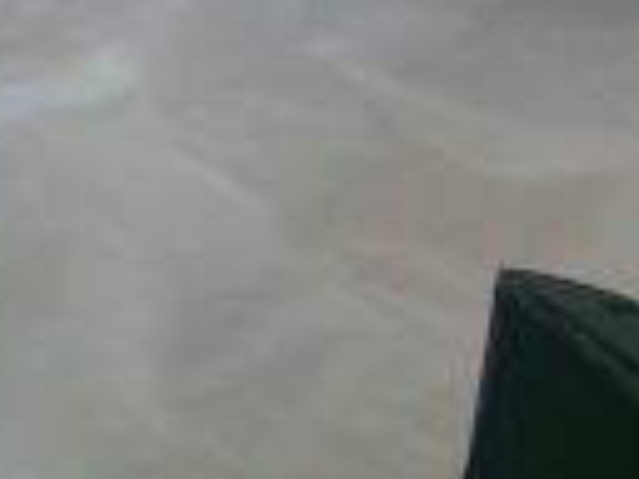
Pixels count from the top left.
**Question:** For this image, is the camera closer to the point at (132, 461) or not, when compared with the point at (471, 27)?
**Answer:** Yes.

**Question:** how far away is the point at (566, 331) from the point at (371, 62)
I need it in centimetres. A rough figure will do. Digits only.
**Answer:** 14

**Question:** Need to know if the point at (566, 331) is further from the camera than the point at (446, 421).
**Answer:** No.

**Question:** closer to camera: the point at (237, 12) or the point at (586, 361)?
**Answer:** point at (586, 361)

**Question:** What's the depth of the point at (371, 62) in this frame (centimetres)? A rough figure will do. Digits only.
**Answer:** 23

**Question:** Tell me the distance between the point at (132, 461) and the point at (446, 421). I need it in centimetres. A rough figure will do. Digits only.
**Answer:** 5

